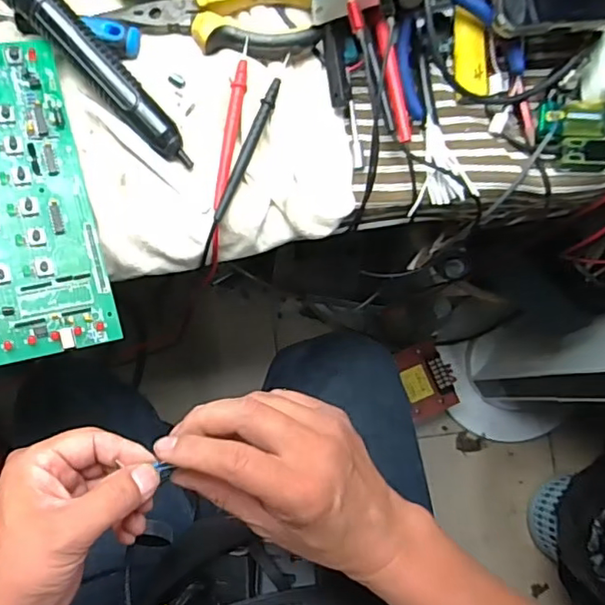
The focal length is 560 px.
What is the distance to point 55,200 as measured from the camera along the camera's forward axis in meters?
0.391

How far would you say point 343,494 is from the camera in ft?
0.973

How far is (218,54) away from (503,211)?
26.6 centimetres

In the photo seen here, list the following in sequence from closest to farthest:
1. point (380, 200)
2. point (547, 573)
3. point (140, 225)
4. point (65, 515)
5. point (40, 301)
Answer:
point (65, 515), point (40, 301), point (140, 225), point (380, 200), point (547, 573)

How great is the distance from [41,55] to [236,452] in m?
0.318

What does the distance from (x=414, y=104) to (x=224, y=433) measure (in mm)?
285

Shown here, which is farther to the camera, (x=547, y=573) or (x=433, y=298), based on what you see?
(x=547, y=573)

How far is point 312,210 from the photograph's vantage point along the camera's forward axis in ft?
1.425

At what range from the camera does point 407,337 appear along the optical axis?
1040mm

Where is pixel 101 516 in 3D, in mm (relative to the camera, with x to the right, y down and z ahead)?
(-105, 112, 269)

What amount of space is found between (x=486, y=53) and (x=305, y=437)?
13.06 inches

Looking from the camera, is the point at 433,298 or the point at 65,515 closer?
the point at 65,515

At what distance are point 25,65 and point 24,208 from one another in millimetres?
100

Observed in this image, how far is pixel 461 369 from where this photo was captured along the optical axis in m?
1.129

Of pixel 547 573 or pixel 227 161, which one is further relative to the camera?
pixel 547 573

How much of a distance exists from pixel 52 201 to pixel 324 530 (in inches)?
11.29

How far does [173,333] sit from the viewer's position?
1.048 m

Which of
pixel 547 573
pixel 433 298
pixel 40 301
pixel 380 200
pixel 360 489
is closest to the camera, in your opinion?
pixel 360 489

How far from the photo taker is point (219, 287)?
1.076 m

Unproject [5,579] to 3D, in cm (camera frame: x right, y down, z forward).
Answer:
(-15.2, 14.2, 24.9)

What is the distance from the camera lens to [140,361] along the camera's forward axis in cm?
103.9

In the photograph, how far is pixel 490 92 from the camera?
483 millimetres

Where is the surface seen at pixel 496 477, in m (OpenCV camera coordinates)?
(0.359, 0.340, 1.124)
